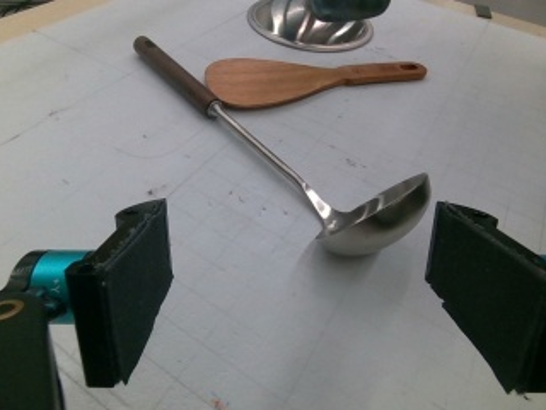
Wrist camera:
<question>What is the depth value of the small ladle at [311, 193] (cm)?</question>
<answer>The small ladle at [311, 193] sits about 25.2 cm away.</answer>
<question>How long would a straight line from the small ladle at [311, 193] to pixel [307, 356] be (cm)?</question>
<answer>Estimated: 10.7 cm.</answer>
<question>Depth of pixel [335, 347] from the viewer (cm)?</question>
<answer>Approximately 18.8 cm.</answer>
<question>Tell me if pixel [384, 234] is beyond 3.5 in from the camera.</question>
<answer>yep</answer>
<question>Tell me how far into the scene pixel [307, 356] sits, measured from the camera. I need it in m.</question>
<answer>Roughly 0.184 m from the viewpoint.</answer>
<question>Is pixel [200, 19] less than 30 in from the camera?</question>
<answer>yep</answer>
